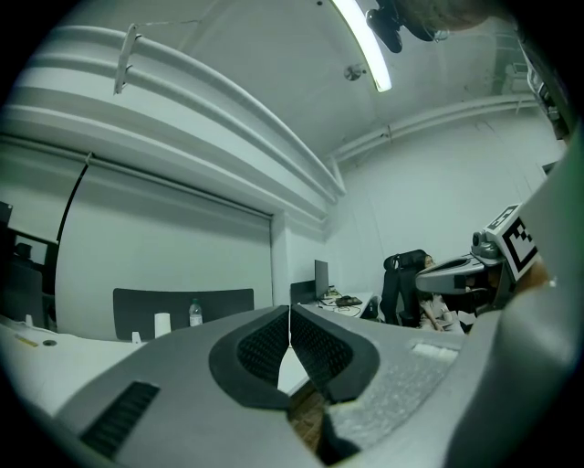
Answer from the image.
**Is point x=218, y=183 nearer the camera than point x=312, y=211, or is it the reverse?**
point x=218, y=183

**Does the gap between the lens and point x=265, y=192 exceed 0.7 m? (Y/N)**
Y

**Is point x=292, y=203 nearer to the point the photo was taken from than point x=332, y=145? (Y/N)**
Y

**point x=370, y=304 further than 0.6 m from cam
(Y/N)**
Y

